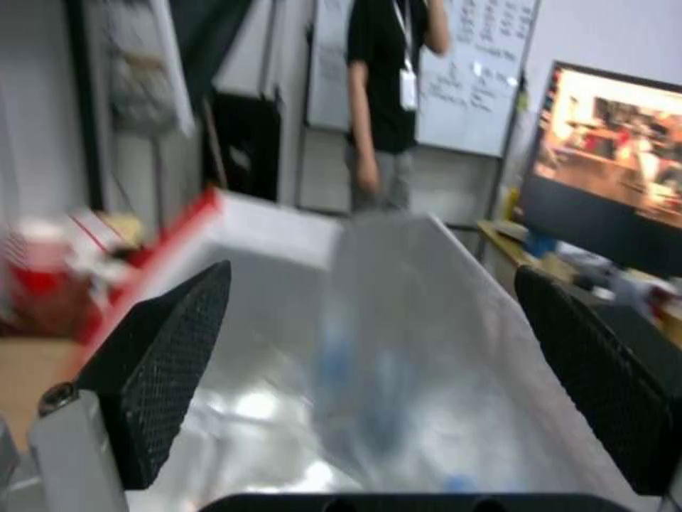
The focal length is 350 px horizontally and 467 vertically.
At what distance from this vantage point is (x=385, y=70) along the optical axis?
1.53 meters

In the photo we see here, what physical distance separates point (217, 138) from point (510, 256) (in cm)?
199.8

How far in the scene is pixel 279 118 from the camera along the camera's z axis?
2306 millimetres

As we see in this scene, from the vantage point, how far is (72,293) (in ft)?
2.72

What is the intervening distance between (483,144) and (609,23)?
967mm

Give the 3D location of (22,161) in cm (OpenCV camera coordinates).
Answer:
(-74.7, -16.7, 80.4)

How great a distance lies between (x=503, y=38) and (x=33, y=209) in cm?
254.7

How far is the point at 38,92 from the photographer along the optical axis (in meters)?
0.85

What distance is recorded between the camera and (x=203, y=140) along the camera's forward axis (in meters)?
2.44

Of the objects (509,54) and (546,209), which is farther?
(509,54)

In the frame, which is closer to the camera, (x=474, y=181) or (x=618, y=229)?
(x=618, y=229)

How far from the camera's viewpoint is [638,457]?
0.241ft

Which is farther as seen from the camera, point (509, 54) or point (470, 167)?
point (470, 167)

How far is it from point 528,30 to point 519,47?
9.1cm

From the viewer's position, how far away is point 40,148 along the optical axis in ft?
2.85

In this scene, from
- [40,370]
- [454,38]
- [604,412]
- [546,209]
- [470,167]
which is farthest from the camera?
[470,167]

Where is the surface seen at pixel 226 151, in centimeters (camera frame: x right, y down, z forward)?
(-81.2, -55.7, 243.6)

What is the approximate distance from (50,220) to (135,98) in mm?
724

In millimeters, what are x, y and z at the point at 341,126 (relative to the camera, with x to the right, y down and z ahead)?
(-6, -666, 2364)

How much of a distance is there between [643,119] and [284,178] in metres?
2.03

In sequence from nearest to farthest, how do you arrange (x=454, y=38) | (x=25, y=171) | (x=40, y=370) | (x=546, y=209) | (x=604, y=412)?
(x=604, y=412) < (x=40, y=370) < (x=25, y=171) < (x=546, y=209) < (x=454, y=38)

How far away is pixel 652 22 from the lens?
7.674 feet

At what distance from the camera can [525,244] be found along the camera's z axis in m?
1.27
